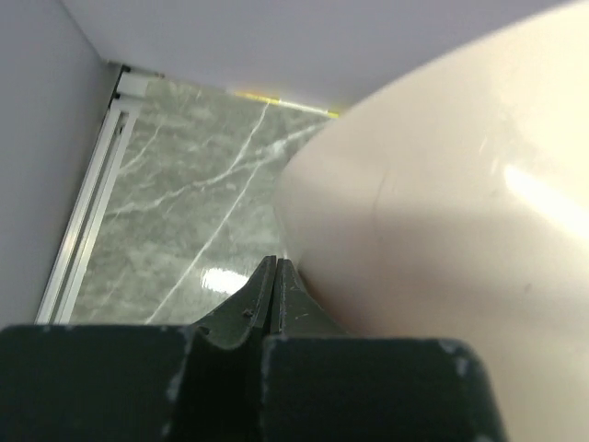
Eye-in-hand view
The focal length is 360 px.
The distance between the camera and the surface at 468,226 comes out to 9.4 centimeters.
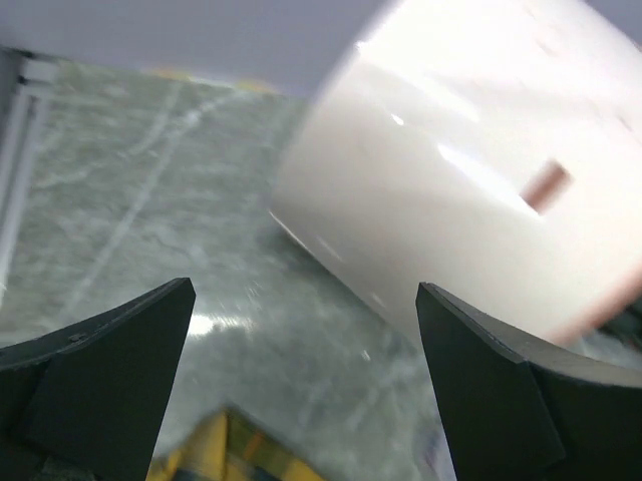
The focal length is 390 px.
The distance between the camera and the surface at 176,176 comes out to 38.4 centimeters.
